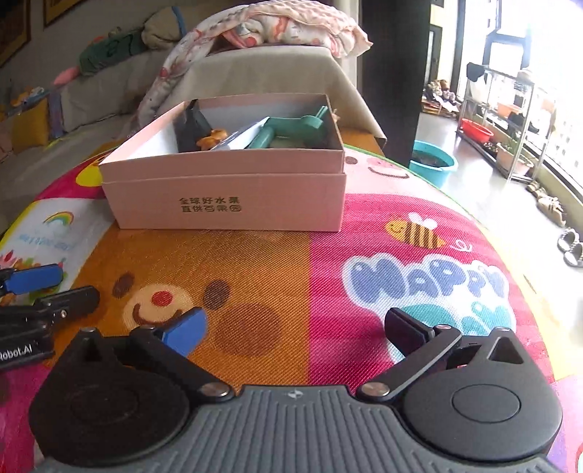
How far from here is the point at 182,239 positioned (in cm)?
20.5

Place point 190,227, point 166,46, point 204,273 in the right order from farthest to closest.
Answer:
1. point 166,46
2. point 190,227
3. point 204,273

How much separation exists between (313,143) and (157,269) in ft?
0.568

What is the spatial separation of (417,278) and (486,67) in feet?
8.295

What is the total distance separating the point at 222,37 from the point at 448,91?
334.4 centimetres

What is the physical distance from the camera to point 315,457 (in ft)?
0.121

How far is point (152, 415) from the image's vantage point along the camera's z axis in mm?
43

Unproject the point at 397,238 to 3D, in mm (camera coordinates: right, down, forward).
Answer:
(81, -5, 204)

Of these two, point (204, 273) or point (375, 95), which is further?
point (375, 95)

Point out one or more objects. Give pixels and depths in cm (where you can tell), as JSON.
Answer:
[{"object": "rack", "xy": [509, 116], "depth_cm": 133.6}, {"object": "pink cardboard box", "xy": [226, 196], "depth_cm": 18.5}, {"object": "teal basin", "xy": [434, 161]}, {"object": "play mat", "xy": [363, 255], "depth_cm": 19.2}]

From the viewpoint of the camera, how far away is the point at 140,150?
22.9 cm

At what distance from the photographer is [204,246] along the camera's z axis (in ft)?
0.652

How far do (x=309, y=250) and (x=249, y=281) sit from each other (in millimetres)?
50

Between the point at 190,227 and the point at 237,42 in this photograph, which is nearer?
the point at 190,227

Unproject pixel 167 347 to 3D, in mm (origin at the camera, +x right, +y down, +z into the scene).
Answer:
(-40, 32, 73)

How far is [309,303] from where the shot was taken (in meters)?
0.162

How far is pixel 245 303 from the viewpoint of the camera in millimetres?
163

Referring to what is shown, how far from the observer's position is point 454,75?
253.9 cm
